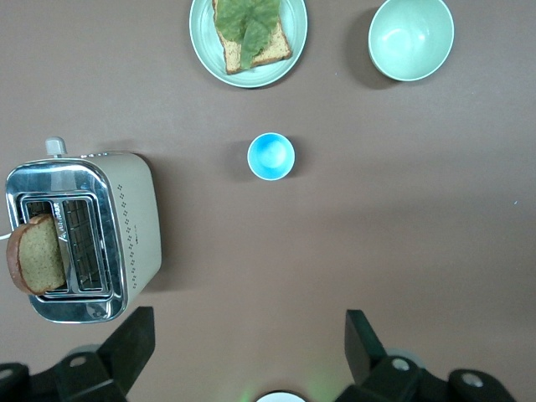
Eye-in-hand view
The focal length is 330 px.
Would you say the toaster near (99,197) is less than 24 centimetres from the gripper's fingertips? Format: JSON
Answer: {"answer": false}
